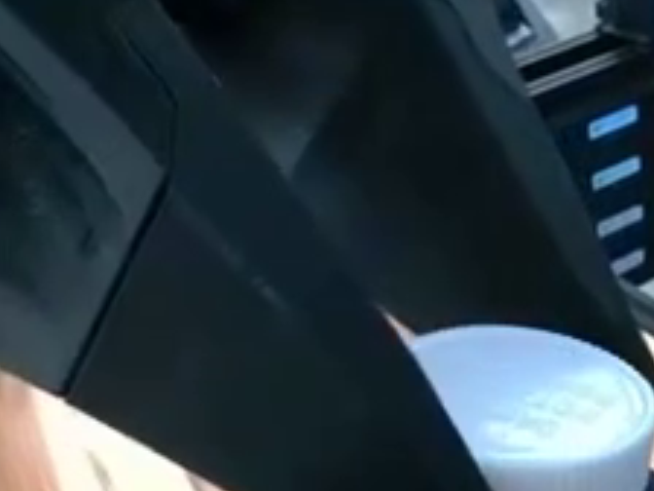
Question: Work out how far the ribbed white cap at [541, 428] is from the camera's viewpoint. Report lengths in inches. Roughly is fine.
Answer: 3 inches

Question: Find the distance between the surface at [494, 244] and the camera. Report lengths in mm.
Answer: 104 millimeters

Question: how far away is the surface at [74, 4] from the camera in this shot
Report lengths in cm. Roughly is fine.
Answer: 8 centimeters

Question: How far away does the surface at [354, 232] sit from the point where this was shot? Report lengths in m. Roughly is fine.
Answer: 0.11 meters

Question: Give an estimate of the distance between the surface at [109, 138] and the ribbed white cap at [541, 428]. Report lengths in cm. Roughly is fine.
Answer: 4 centimeters

